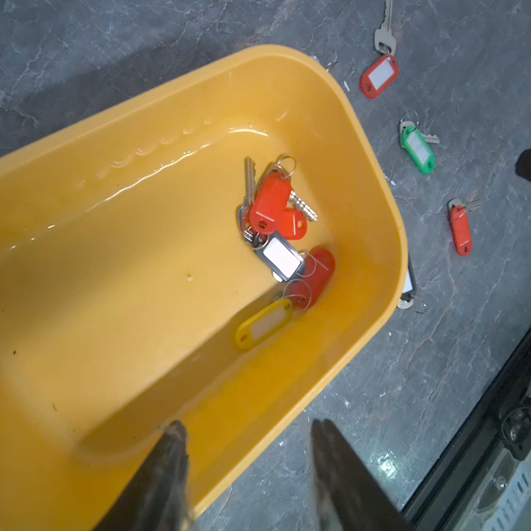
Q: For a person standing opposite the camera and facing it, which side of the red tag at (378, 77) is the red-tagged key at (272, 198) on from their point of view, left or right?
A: right
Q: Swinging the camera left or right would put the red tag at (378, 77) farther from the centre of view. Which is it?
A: left
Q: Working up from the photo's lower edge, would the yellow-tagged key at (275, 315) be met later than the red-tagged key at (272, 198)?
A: no
